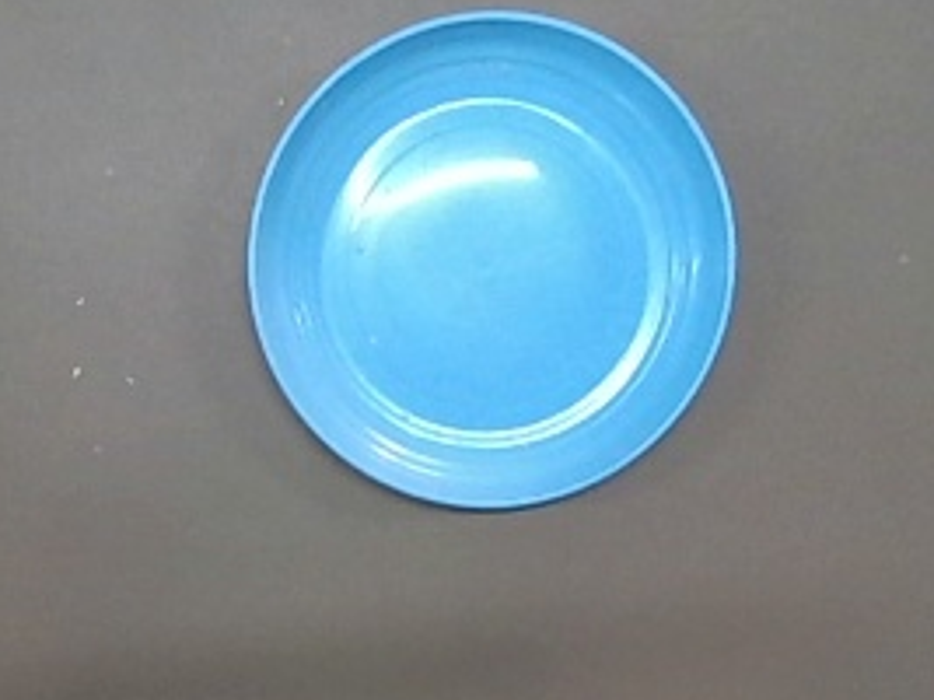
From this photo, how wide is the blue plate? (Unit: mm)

About 197 millimetres.

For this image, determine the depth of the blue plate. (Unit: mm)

Maybe 562 millimetres.

